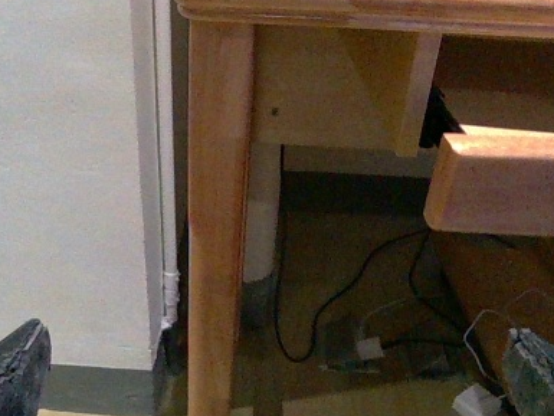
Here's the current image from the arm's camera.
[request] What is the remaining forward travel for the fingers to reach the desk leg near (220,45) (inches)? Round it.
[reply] Still 11 in.
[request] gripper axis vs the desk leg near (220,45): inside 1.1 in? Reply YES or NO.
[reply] YES.
